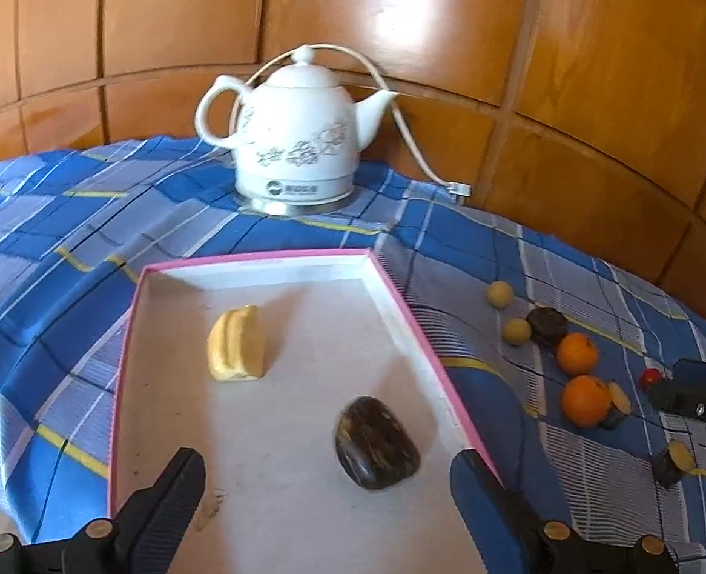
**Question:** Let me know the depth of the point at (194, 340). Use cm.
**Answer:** about 24.1 cm

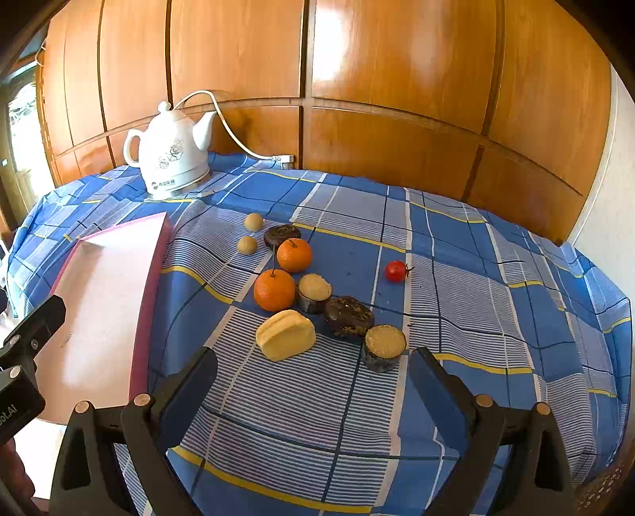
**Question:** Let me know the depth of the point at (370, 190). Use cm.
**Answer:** about 43.5 cm

